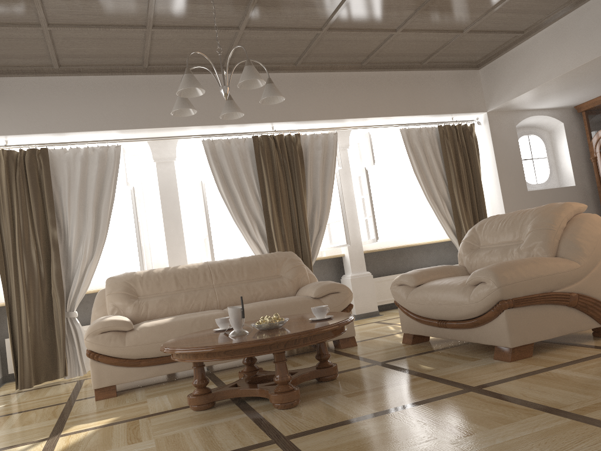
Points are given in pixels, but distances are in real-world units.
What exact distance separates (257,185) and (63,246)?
203 centimetres

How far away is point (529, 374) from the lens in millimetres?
2683

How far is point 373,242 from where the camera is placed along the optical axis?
6.34m

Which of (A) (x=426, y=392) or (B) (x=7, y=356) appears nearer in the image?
(A) (x=426, y=392)

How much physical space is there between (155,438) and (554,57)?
532 centimetres

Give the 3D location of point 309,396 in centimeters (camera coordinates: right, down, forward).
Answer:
(5, 95, 291)

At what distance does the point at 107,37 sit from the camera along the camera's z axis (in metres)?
4.46

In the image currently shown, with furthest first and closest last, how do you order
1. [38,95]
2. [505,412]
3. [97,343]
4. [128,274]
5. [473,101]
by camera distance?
[473,101] > [38,95] > [128,274] > [97,343] > [505,412]

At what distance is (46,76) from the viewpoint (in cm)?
492

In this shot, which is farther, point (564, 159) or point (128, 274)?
point (564, 159)

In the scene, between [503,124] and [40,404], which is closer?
[40,404]

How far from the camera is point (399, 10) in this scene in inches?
187

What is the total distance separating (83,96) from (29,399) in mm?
2768

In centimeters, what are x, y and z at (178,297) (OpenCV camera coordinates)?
(-104, 61, 444)

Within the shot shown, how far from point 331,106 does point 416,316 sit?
9.42 feet

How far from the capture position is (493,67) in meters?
6.38

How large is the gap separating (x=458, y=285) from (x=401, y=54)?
3.35 meters

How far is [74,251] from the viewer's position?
4999 mm

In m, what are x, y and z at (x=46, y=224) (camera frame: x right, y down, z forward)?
(-2.41, -0.01, 4.94)

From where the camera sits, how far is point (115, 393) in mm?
3713

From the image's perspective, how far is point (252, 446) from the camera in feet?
7.22

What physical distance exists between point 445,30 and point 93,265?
4252mm

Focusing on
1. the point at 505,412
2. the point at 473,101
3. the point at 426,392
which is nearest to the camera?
the point at 505,412
